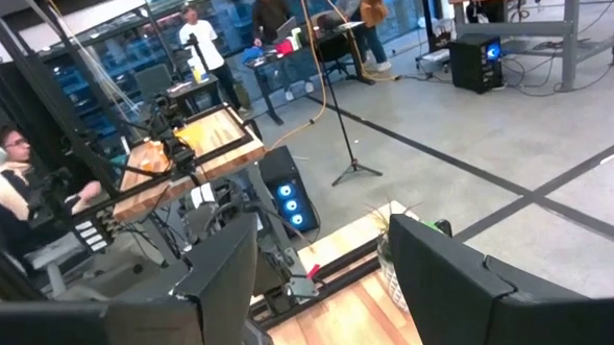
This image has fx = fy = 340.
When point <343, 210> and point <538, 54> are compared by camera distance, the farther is point <538, 54>.
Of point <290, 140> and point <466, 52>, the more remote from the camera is point <290, 140>.
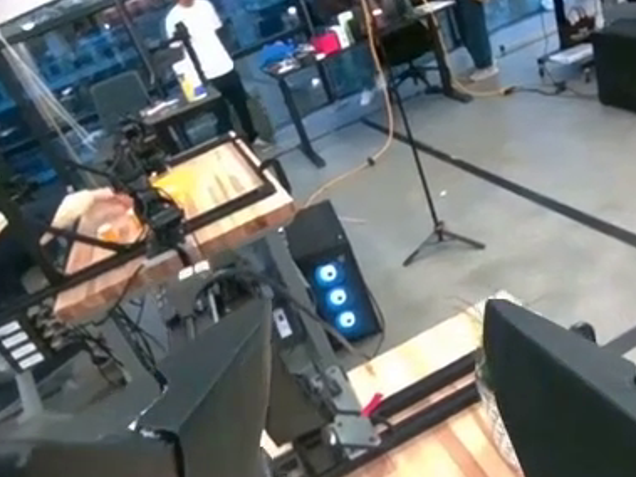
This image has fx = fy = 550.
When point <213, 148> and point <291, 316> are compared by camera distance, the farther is point <213, 148>.
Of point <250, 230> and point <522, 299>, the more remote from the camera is point <522, 299>.
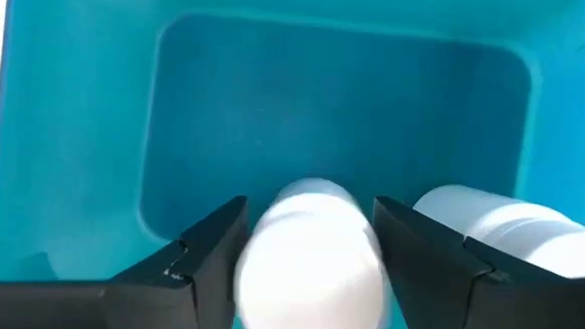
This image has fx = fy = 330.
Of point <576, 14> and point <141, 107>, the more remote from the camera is point <141, 107>.
